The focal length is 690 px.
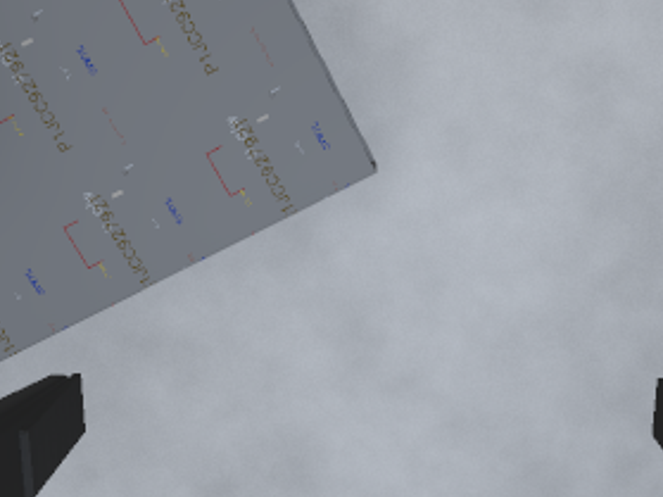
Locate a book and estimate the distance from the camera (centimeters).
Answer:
(77, 79), 21.6 centimeters

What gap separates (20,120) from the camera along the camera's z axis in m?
0.221

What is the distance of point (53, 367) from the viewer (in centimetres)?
26.4

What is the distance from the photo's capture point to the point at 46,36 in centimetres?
21.3

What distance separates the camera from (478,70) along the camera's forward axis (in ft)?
0.734

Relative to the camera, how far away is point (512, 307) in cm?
24.5

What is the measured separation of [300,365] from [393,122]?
0.309 feet

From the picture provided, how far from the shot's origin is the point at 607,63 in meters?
0.220

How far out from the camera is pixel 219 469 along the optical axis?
27.1cm

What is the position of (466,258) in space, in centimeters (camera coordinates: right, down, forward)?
(4.8, 0.3, 24.2)

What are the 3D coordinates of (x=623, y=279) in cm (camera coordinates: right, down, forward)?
(10.4, 1.1, 23.9)

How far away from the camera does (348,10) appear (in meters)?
0.222
